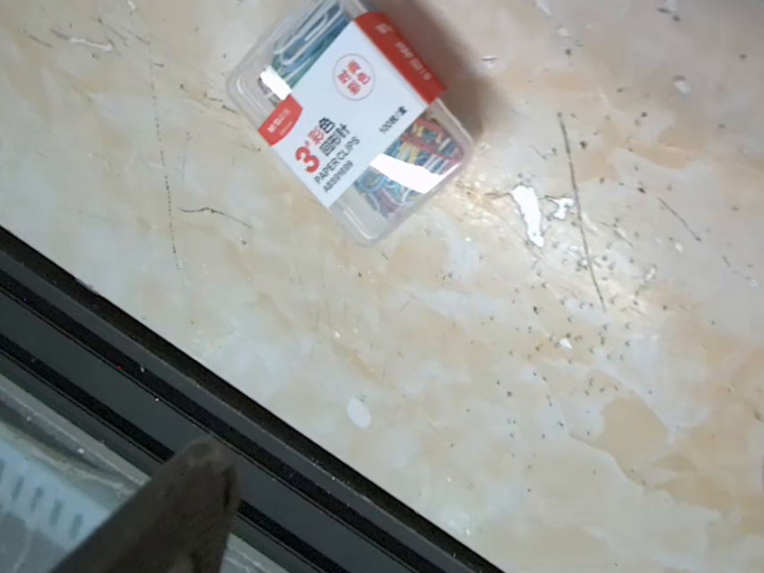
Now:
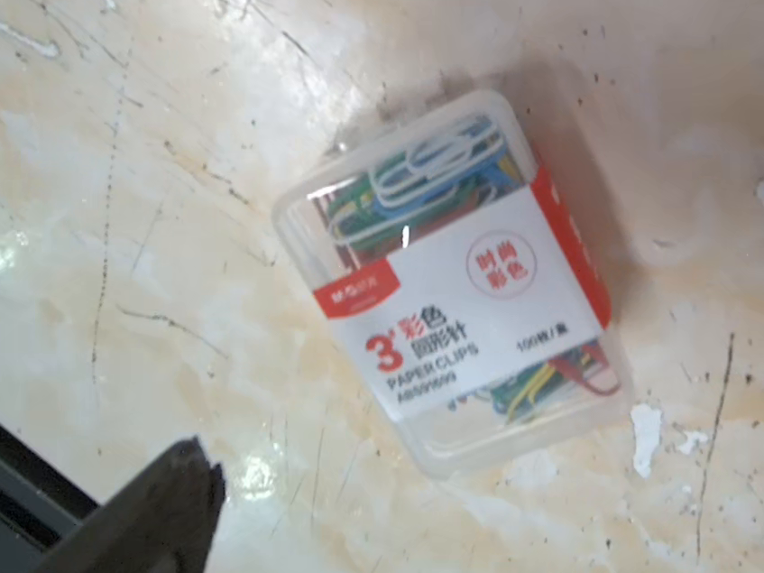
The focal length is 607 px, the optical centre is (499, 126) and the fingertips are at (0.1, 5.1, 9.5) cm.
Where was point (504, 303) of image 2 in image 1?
[363, 103]
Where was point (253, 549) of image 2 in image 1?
[301, 376]
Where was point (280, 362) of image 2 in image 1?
[281, 220]
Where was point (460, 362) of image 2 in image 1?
[351, 151]
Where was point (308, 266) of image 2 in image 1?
[256, 118]
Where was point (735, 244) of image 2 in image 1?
[536, 44]
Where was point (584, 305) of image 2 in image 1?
[410, 90]
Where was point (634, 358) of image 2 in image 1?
[501, 152]
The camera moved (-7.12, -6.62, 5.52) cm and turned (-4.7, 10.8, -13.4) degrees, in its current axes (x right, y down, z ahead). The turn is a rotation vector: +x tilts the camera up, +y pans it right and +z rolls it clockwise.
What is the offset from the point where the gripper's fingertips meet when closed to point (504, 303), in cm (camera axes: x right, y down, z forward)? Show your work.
In image 1: (363, 103)
Lens distortion: small
With the camera's turn undone = (363, 103) rotated by (4.7, -10.8, 13.4) degrees = (251, 3)
Shift in y = 3 − 303 = -300 px
Pixels from centre = 3 − 126 = -123 px
Depth = (focal length × move down − pixels from centre × move ahead) / shift = (607 × (-6.62) − (-123) × 5.52) / (-300) = (-4018.34 − (-678.96)) / (-300) = -3339.38 / (-300) = 11.1 cm
Right of the camera ≈ 0.1 cm
Down from the camera ≈ 3.0 cm
Offset = (right, down, depth) − fingertips = (0.1, 3.0, 11.1) − (0.1, 5.1, 9.5) = (0.0, -2.1, 1.6) cm
Is that point where the fingertips would close? no
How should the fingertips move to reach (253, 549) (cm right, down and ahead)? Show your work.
In image 1: (301, 376)
Lens distortion: small
With the camera's turn undone = (301, 376) rotated by (4.7, -10.8, 13.4) degrees = (121, 271)
Shift in y = 271 − 549 = -278 px
Pixels from centre = 271 − 126 = 145 px
Depth = (focal length × move down − pixels from centre × move ahead) / shift = (607 × (-6.62) − 145 × 5.52) / (-278) = (-4018.34 − 800.4) / (-278) = -4818.74 / (-278) = 17.3 cm
Right of the camera ≈ -7.0 cm
Down from the camera ≈ 11.3 cm
Offset = (right, down, depth) − fingertips = (-7.0, 11.3, 17.3) − (0.1, 5.1, 9.5) = (-7.1, 6.2, 7.8) cm
Is that point where the fingertips would close? no
